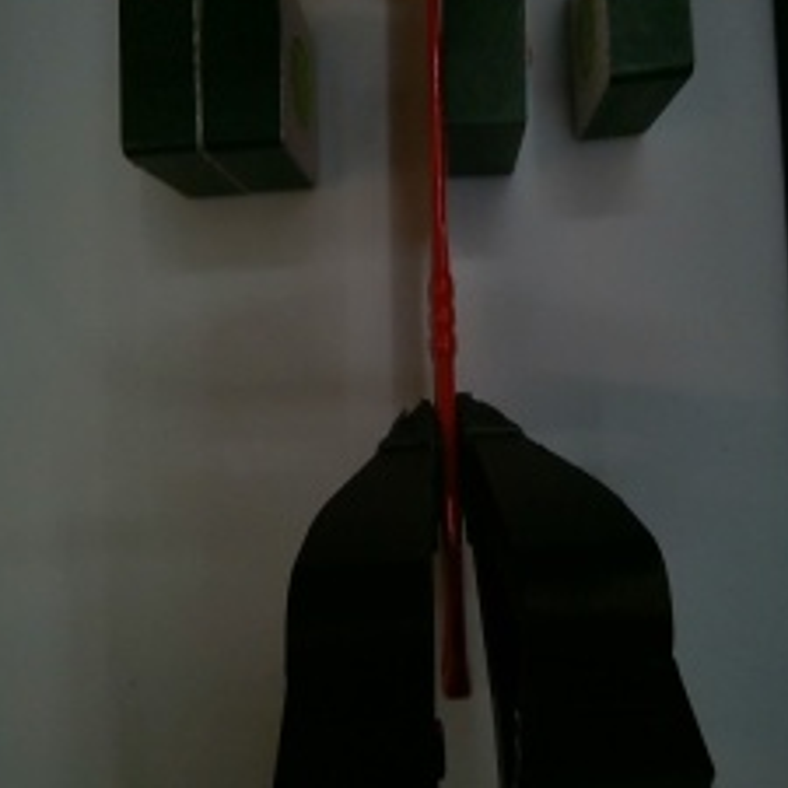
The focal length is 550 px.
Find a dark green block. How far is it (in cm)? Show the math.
Pixel: (485, 15)
Opposite edges: (446, 54), (523, 54)
Apparent size = 523 - 446 = 77 px
Real size ≈ 1.6 cm
Distance from the camera = focal length · real size / apparent size = 550 · 1.6 / 77 = 11.4 cm
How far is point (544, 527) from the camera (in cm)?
7.9
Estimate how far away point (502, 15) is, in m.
0.114
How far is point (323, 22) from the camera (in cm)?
14.7
